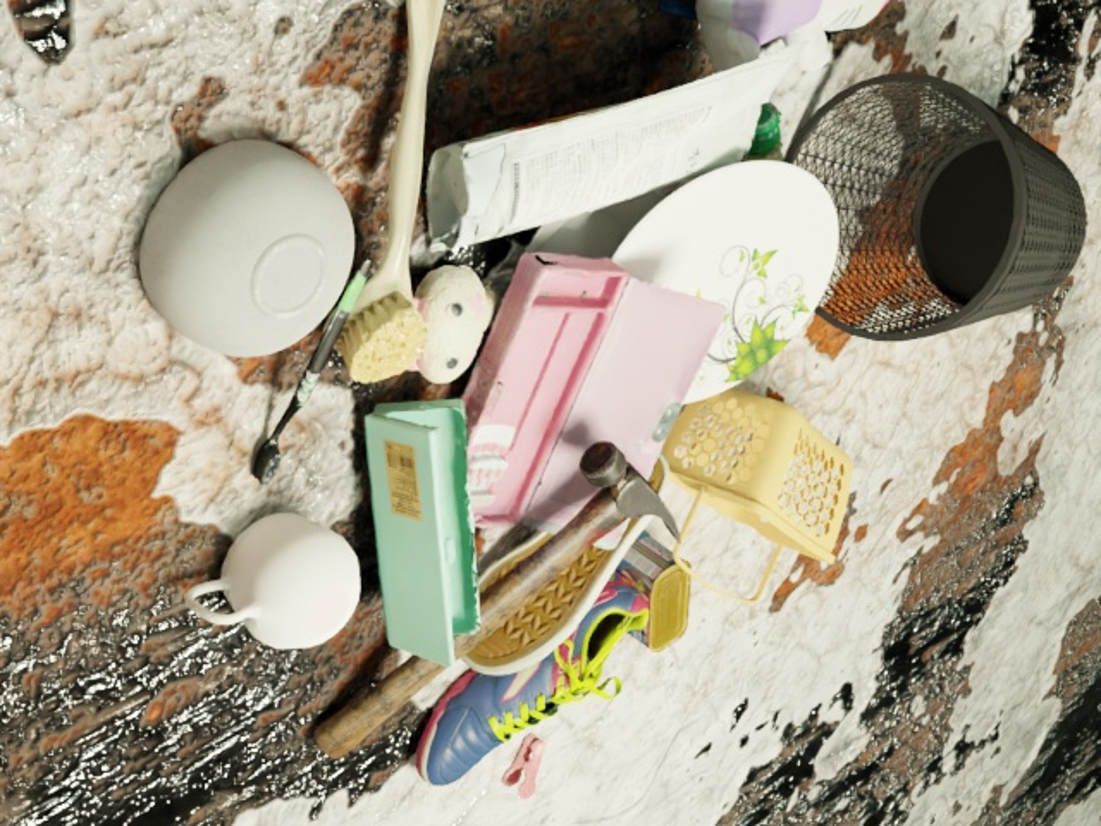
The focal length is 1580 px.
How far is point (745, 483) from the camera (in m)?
1.341
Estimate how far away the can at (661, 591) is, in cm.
143.0
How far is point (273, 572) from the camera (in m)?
1.046
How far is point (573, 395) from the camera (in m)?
1.172
